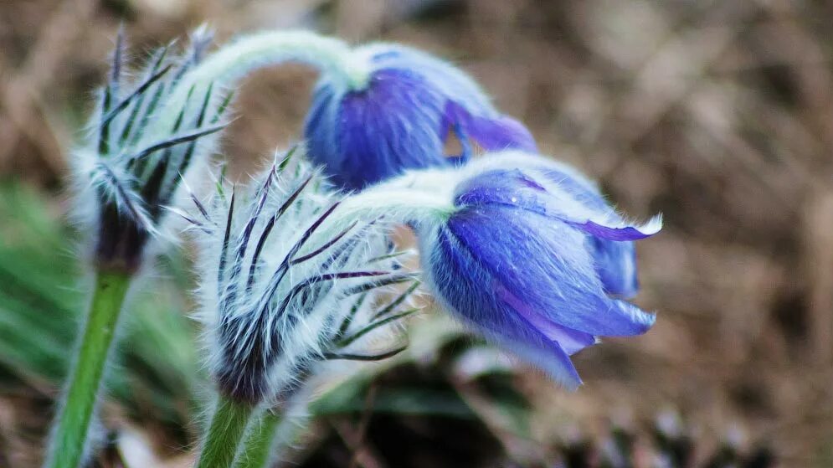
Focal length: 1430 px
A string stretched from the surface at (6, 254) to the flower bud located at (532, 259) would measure 0.161 m.
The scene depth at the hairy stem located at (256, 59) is 0.222 m.
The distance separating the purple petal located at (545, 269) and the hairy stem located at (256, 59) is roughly 0.059 m.
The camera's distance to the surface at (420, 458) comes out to 0.324 m.
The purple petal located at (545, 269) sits 0.200 m from the camera.
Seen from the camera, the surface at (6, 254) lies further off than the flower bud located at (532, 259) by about 0.117 m.
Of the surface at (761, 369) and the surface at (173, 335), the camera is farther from the surface at (761, 369).
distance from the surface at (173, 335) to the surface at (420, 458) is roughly 0.062 m
